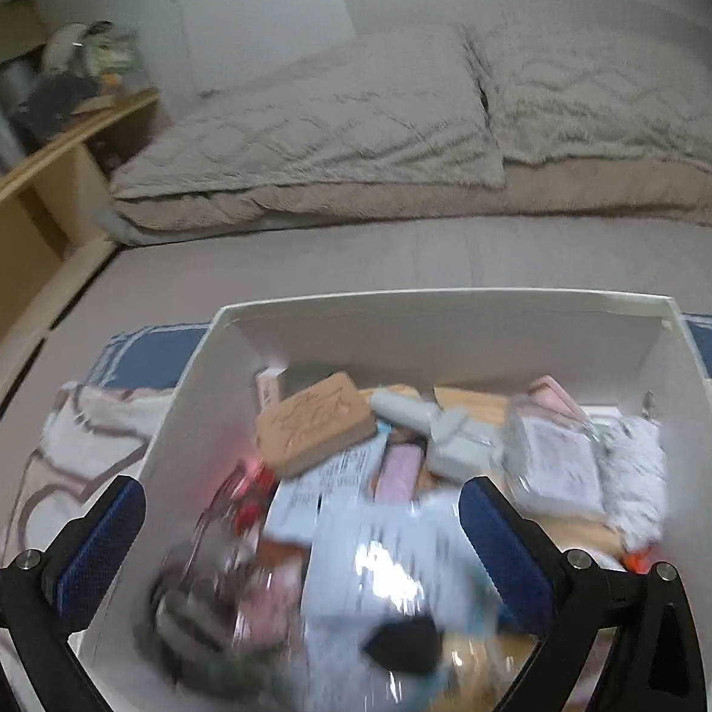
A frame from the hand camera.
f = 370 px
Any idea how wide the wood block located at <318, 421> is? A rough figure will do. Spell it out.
seven centimetres
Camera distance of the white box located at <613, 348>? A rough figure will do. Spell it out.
seventeen centimetres
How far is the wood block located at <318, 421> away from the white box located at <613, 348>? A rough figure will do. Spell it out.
twenty centimetres
